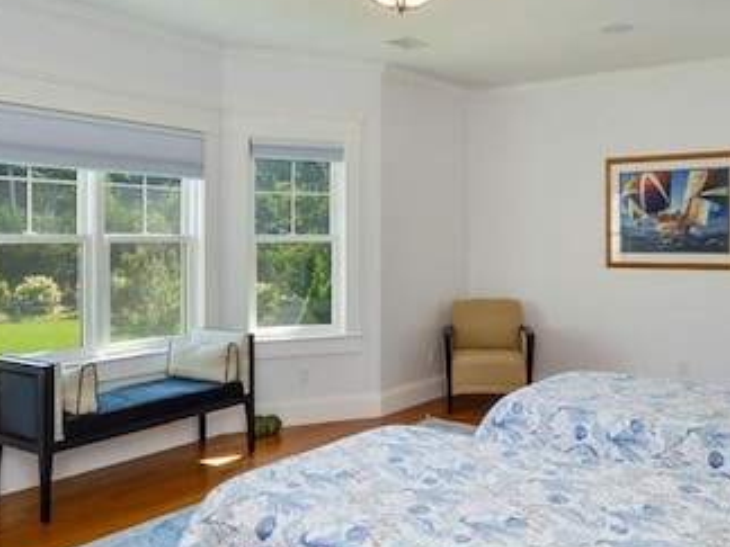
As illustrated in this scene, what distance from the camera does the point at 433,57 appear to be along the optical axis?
5440 millimetres

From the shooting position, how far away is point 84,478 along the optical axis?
14.7 ft

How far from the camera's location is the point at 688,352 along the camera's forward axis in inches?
221

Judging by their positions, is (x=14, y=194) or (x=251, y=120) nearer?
(x=14, y=194)

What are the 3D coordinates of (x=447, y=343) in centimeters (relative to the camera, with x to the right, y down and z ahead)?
(64, 53, 598)

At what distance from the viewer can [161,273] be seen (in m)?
5.08

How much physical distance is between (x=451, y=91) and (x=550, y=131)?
897mm

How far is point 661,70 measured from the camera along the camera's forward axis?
5601 millimetres

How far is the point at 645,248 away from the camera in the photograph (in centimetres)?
577

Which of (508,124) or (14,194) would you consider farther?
(508,124)

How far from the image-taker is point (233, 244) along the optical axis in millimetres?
5355

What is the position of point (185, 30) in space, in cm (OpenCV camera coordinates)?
(-112, -154, 489)

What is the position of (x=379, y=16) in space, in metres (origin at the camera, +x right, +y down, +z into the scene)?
(0.09, -1.51, 4.48)

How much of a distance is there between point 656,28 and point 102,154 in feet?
11.1

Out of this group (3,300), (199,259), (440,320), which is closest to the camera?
(3,300)

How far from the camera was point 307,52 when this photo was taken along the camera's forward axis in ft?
17.6

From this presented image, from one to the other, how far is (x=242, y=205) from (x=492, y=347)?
2.29 m

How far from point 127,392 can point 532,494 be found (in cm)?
289

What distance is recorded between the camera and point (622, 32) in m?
4.66

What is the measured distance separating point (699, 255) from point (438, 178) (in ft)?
6.92

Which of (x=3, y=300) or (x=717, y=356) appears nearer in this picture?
(x=3, y=300)

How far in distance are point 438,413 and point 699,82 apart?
123 inches

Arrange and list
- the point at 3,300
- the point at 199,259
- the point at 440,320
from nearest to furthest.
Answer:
the point at 3,300 → the point at 199,259 → the point at 440,320
